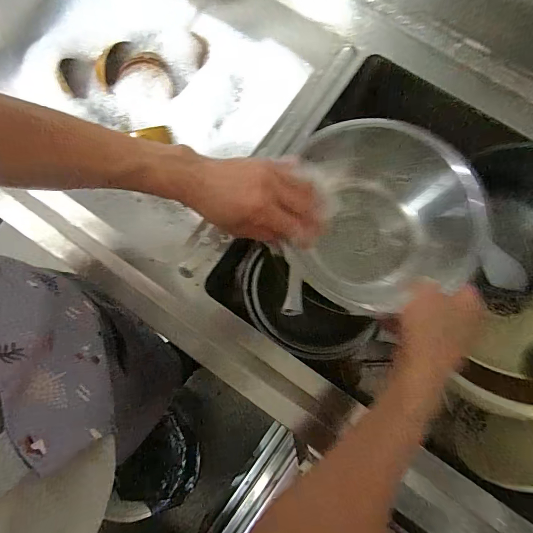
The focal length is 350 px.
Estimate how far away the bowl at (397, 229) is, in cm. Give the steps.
Edge pixels: (282, 251), (480, 249)
True span ≈ 24.1 cm
Span in the image = √((480 - 282)² + (251 - 249)²) = 198 px
Distance from the camera = focal length × true span / span in the image = 350 × 24.1 / 198 = 42.6 cm
